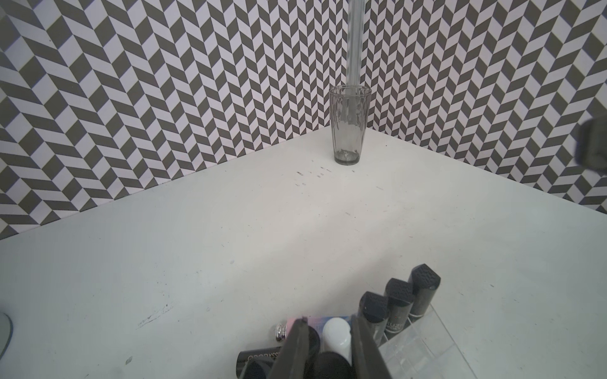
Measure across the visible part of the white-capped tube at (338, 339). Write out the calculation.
Physical size ≈ 1.1 cm
Opposite edges: (321, 340), (351, 339)
Apparent size = √((351 - 321)² + (340 - 339)²) = 30 px
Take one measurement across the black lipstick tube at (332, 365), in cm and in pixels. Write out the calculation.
Physical size ≈ 1.1 cm
Opposite edges: (313, 365), (350, 365)
Apparent size = 350 - 313 = 37 px
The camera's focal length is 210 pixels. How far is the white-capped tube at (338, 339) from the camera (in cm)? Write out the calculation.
Distance from the camera = focal length · physical size / apparent size = 210 · 1.1 / 30 = 7.7 cm
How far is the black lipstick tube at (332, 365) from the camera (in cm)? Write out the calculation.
Distance from the camera = focal length · physical size / apparent size = 210 · 1.1 / 37 = 6.2 cm
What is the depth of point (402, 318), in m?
0.189
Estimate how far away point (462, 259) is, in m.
0.289
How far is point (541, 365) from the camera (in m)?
0.200
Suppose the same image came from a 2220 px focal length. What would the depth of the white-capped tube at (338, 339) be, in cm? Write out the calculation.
Distance from the camera = focal length · physical size / apparent size = 2220 · 1.1 / 30 = 81.4 cm
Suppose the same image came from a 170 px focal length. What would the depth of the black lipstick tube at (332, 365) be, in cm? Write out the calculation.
Distance from the camera = focal length · physical size / apparent size = 170 · 1.1 / 37 = 5.1 cm
